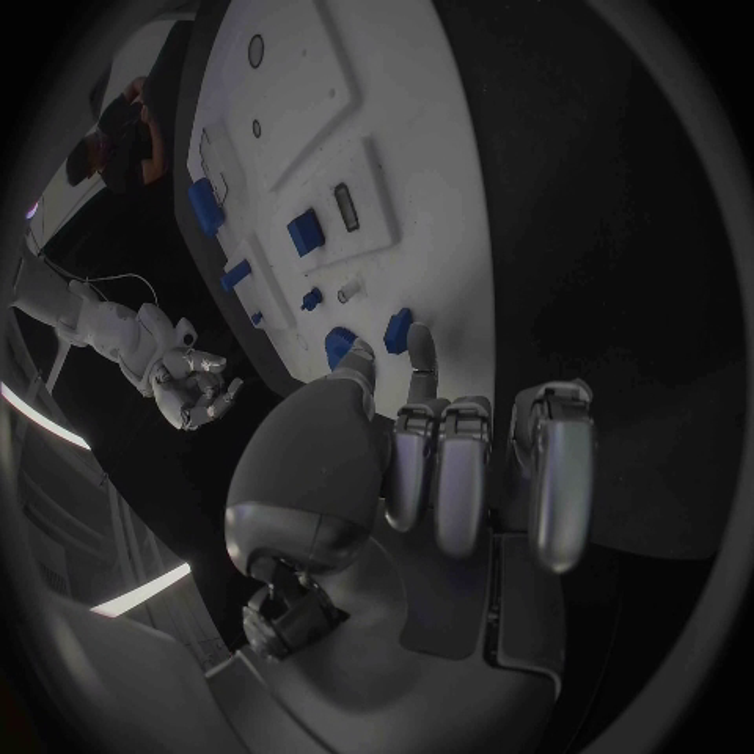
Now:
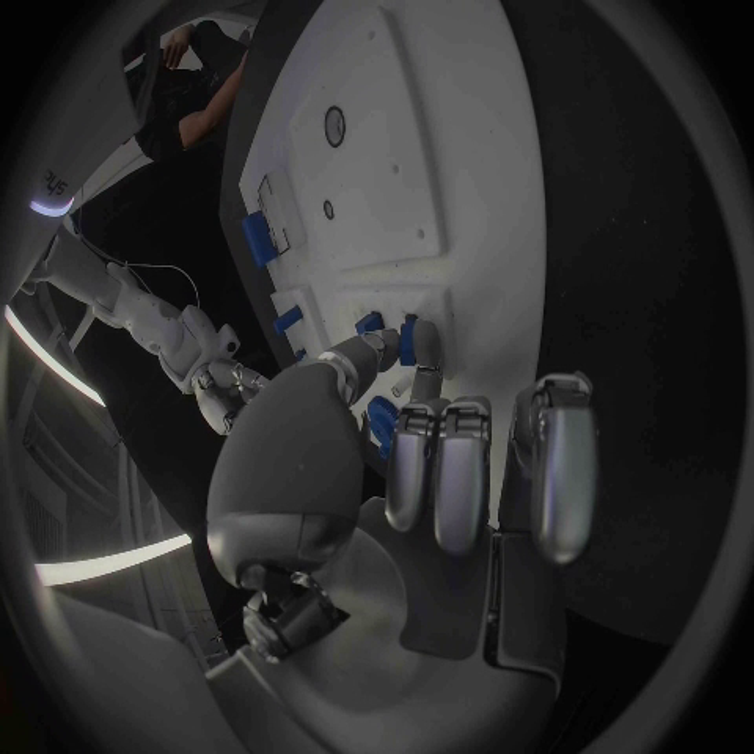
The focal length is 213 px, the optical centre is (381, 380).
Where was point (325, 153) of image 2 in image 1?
[249, 76]
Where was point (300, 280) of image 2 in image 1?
[246, 231]
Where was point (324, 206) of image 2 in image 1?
[253, 127]
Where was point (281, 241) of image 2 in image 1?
[221, 188]
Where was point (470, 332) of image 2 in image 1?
[405, 178]
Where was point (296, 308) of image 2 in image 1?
[243, 262]
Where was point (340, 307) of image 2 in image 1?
[278, 231]
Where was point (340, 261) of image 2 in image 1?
[271, 177]
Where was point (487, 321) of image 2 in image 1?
[419, 153]
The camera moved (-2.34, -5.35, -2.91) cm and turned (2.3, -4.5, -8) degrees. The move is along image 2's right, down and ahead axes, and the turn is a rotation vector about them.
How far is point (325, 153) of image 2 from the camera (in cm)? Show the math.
In image 1: (249, 76)
Lens distortion: too large to triangulate
Depth: about 11.4 cm
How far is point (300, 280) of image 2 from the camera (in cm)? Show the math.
In image 1: (246, 231)
Lens distortion: too large to triangulate
Depth: about 24.9 cm
